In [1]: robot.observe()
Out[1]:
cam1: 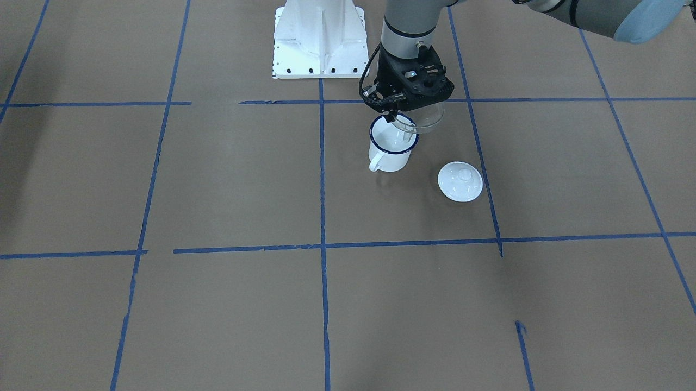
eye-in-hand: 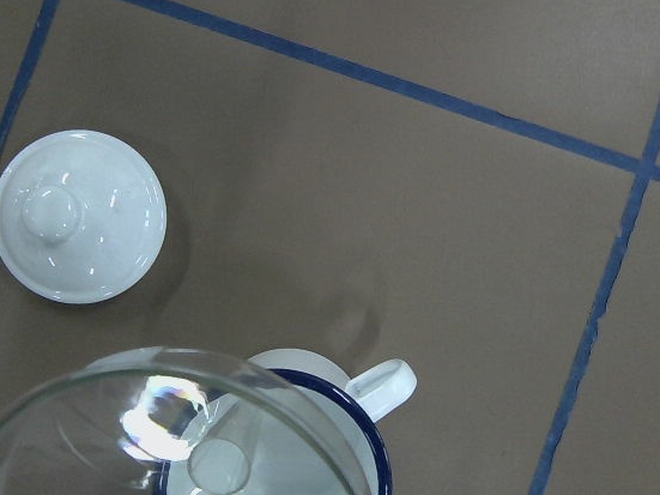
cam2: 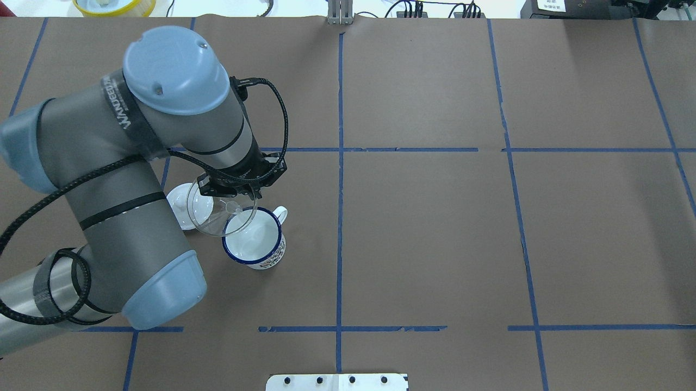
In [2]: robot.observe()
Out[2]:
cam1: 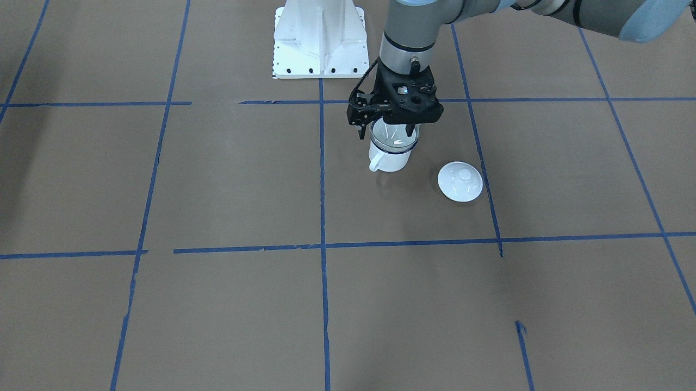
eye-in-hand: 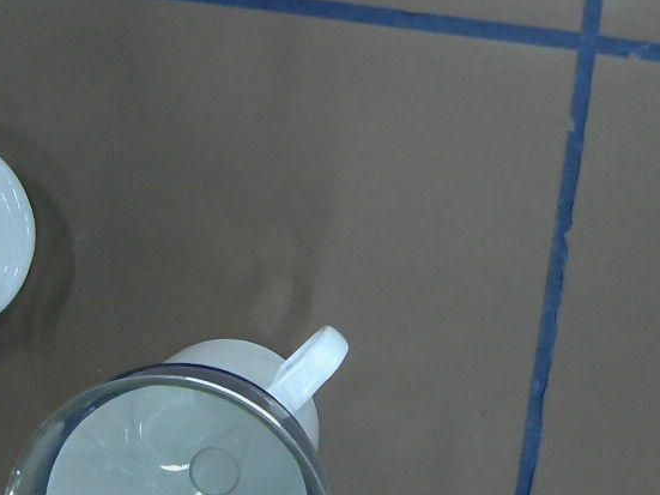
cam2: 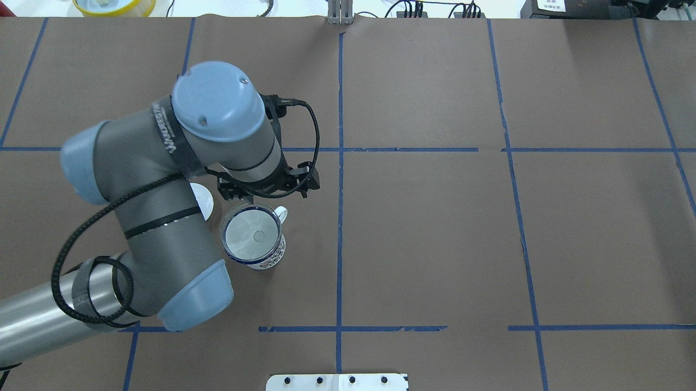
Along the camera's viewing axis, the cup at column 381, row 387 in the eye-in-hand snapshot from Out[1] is 288 mm out.
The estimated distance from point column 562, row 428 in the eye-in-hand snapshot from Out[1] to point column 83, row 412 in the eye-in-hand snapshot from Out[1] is 288 mm.
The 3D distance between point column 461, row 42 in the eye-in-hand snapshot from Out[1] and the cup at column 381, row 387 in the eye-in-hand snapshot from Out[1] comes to 225 mm.
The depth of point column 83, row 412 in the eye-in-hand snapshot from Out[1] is 204 mm.
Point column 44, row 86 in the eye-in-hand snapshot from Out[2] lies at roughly 315 mm from the camera.
